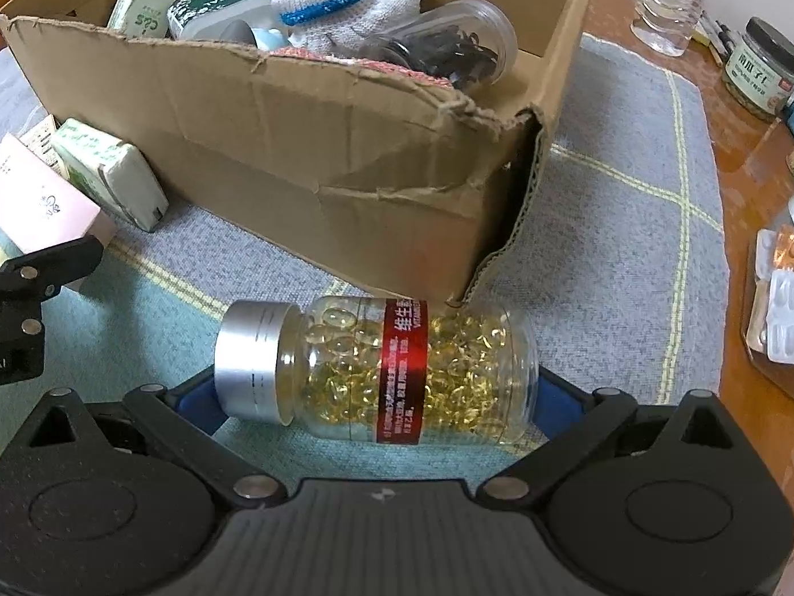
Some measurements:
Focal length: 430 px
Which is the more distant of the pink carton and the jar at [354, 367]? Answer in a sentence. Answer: For the pink carton versus the jar at [354, 367], the deeper object is the pink carton.
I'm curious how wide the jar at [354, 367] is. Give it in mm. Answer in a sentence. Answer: A gripper closing on the jar at [354, 367] needs an opening of about 39 mm.
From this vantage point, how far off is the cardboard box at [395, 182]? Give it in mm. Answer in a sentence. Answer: Looking through the camera, the cardboard box at [395, 182] is about 94 mm away.
